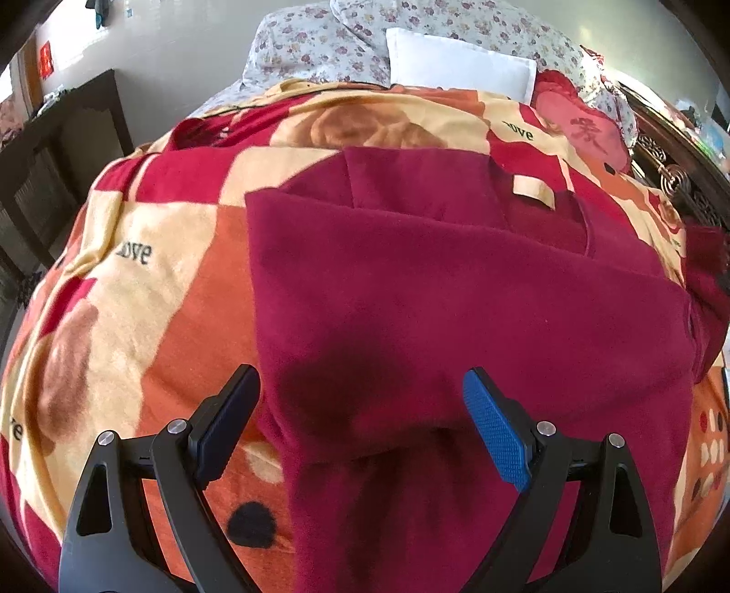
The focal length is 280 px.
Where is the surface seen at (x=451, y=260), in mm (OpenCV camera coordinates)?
(51, -22, 152)

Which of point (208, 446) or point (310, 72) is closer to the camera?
point (208, 446)

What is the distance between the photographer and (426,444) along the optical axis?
0.130 meters

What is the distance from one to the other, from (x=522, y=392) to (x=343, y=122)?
0.286 meters

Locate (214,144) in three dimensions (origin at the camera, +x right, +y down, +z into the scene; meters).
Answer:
(-0.181, -0.190, 0.275)

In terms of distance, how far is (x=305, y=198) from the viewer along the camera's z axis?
0.518 feet

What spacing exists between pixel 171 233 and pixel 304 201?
0.125 m

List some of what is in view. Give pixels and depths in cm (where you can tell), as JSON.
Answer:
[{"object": "dark cabinet", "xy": [45, 159]}, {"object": "dark red fleece garment", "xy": [456, 296]}, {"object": "patterned blanket", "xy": [137, 296], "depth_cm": 15.8}, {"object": "red heart cushion", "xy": [584, 132]}, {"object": "white pillow", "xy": [456, 64]}]

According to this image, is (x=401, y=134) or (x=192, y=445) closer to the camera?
(x=192, y=445)

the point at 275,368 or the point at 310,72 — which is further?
the point at 310,72

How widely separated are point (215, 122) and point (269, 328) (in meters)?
0.378

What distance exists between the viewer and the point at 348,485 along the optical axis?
0.372 feet

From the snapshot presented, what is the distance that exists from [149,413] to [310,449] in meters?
0.106

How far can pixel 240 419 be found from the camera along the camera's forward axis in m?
0.089

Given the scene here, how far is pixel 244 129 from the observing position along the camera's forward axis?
267mm

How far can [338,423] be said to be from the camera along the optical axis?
12.3cm

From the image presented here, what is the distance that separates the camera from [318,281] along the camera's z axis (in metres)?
0.150

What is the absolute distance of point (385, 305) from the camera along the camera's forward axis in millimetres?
147
